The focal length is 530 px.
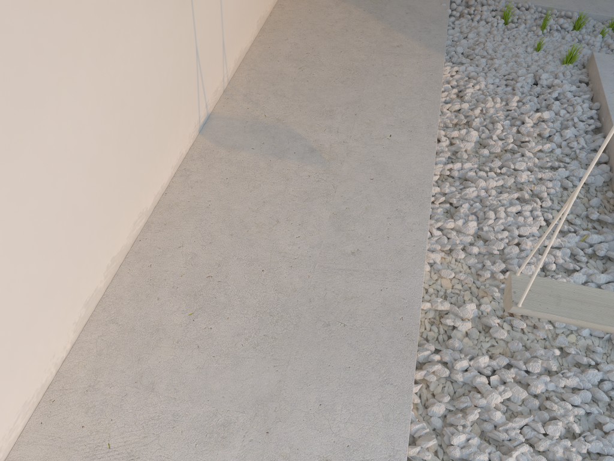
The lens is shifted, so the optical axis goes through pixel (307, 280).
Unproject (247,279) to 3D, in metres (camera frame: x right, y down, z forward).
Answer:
(-0.21, 0.00, 1.90)

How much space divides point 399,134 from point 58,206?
1.63 m

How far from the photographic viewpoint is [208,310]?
1.80 metres

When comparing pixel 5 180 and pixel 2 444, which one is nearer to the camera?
pixel 5 180

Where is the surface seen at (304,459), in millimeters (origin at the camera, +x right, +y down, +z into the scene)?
(-8, 504, 1494)

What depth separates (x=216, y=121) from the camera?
2493mm

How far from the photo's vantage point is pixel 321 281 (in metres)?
1.91

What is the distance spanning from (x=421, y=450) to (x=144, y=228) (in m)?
1.27

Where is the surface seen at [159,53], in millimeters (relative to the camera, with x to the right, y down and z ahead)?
(-519, -798, 1860)

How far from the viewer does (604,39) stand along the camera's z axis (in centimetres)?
332

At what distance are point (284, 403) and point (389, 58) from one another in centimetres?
219

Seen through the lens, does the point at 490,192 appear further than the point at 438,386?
Yes

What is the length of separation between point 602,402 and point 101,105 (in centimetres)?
183

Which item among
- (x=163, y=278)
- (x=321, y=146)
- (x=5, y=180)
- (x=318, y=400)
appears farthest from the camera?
(x=321, y=146)

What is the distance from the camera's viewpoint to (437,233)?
2.14 metres

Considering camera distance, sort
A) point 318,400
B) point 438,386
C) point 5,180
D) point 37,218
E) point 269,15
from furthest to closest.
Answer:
1. point 269,15
2. point 438,386
3. point 318,400
4. point 37,218
5. point 5,180

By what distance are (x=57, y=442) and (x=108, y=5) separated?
4.04 feet

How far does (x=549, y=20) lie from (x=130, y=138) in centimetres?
293

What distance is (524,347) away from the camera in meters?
1.85

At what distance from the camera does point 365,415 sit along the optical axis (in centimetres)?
159

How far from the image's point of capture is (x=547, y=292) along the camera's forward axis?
144 centimetres

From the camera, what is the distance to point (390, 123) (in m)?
2.57

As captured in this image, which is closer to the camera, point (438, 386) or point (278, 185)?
point (438, 386)
